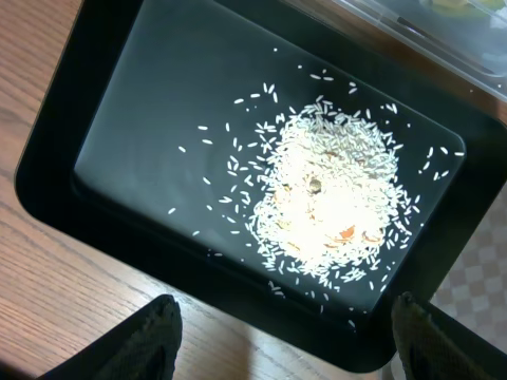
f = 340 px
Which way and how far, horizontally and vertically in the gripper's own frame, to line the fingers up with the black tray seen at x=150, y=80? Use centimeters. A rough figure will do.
left by 9; up by 4
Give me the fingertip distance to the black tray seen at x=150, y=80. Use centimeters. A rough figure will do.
20
